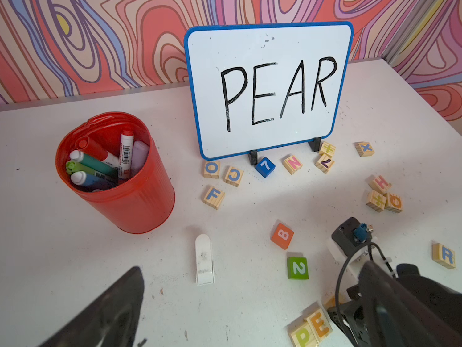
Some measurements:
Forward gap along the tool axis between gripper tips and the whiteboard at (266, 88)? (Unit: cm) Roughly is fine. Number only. 33
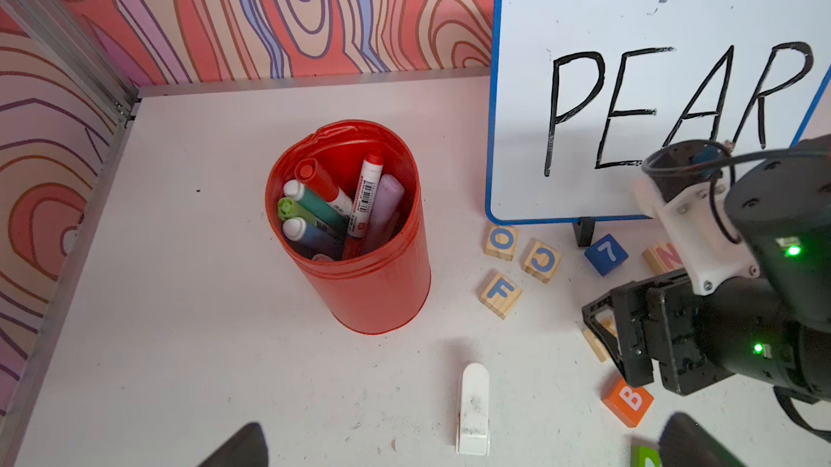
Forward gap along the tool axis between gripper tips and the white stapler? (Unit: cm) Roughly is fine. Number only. 14
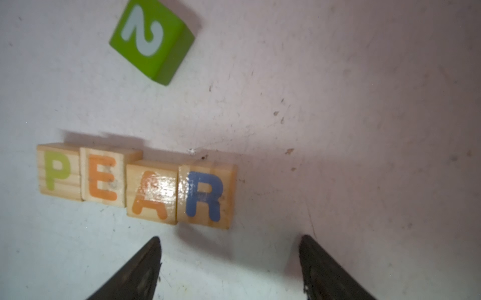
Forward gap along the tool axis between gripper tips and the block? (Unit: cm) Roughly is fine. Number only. 1
